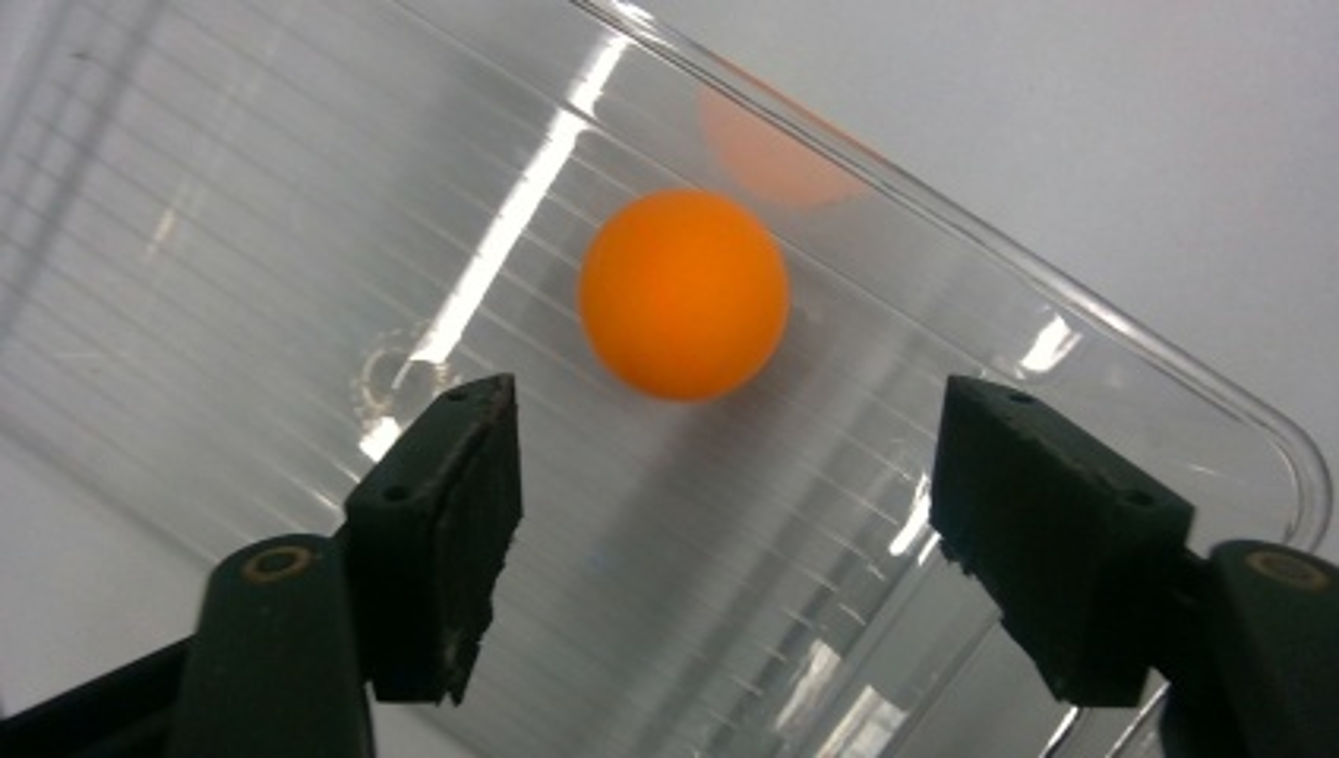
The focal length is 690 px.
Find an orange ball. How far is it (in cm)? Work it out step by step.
Position in the image: (680, 292)
Edge pixels: (579, 295), (787, 295)
Size in the image = 787 - 579 = 208 px
Actual size ≈ 4.0 cm
Depth = focal length · actual size / size in the image = 690 · 4.0 / 208 = 13.3 cm
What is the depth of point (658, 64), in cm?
15.9
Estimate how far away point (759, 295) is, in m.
0.127
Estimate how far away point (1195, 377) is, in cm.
15.2
